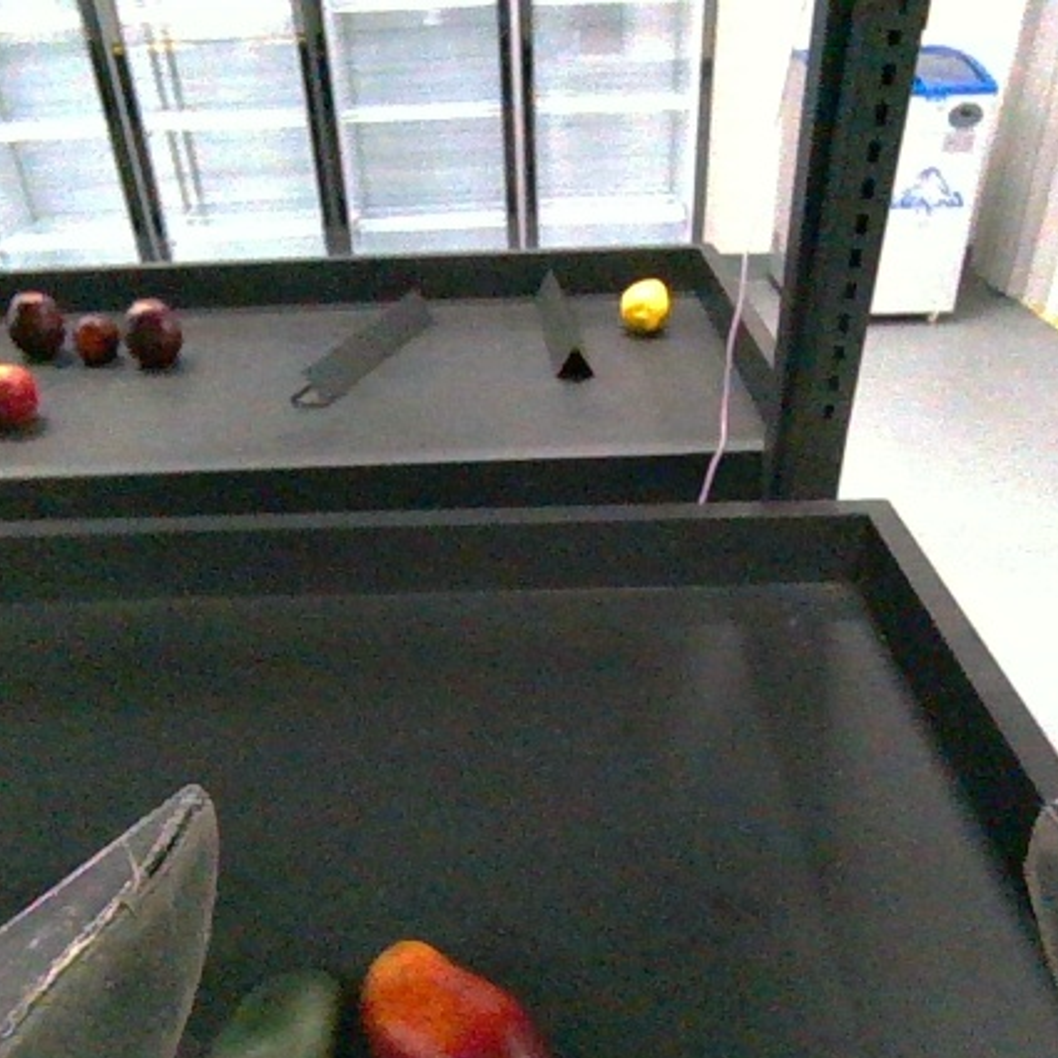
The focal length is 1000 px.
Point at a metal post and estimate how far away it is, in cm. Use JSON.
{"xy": [865, 38], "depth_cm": 65.5}
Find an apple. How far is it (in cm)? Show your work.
Pixel: (6, 399)
Opposite edges: (3, 364), (3, 426)
Size in the image = 426 - 364 = 62 px
Real size ~ 7.6 cm
Distance = focal length * real size / size in the image = 1000 * 7.6 / 62 = 122.6 cm
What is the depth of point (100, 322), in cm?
136.7
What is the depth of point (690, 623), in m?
0.831
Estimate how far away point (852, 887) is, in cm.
59.7
